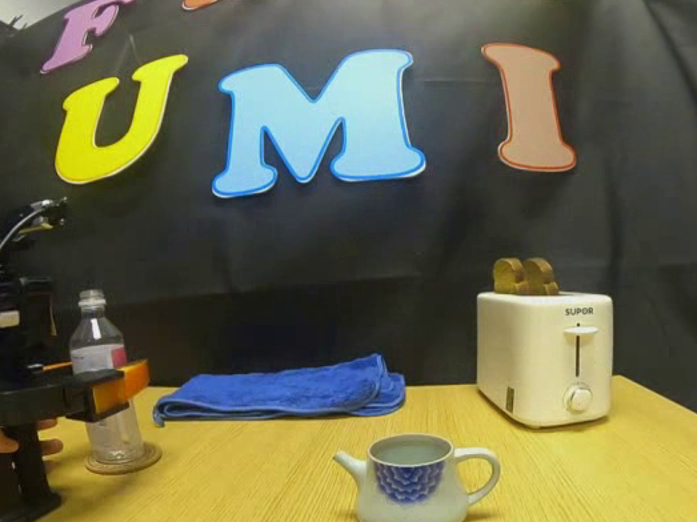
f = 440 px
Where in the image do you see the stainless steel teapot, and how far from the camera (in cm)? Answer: I'd need a view that shows the stainless steel teapot, and this one doesn't.
What's the spatial distance between the surface at (161, 228) and the surface at (435, 153)? Answer: 48.4 cm
Does this frame include the open teapot? (yes/no) Answer: yes
